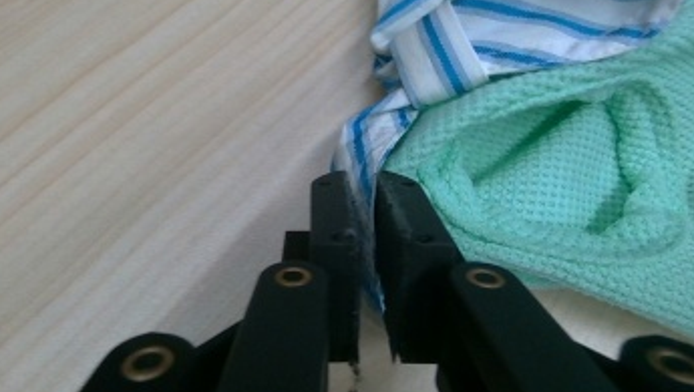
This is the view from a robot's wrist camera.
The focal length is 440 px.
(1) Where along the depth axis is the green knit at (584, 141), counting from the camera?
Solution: 118 mm
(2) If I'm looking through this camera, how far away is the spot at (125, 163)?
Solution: 132 mm
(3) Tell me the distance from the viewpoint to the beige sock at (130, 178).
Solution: not found
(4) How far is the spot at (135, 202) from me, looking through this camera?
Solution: 128 mm
